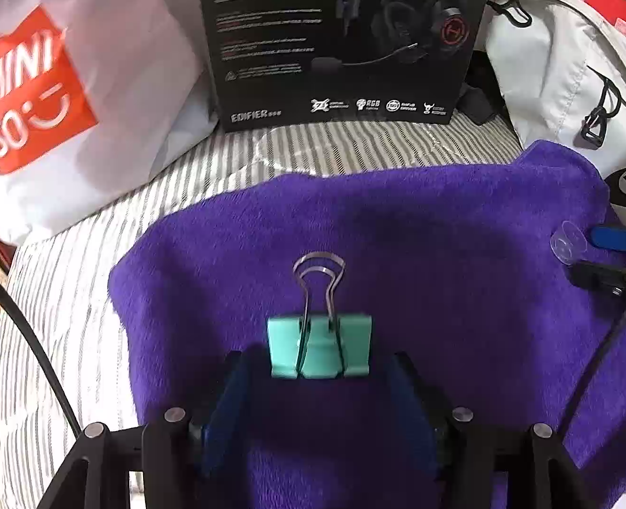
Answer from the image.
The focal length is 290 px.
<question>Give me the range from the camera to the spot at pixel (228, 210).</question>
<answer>129 mm.</answer>
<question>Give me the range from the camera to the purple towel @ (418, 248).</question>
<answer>151 mm.</answer>
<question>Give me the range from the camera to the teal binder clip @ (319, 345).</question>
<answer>111 mm.</answer>
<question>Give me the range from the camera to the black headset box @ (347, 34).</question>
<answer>165 mm.</answer>
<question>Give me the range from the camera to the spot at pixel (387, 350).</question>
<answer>123 mm.</answer>
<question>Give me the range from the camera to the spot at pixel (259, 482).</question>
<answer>91 mm.</answer>
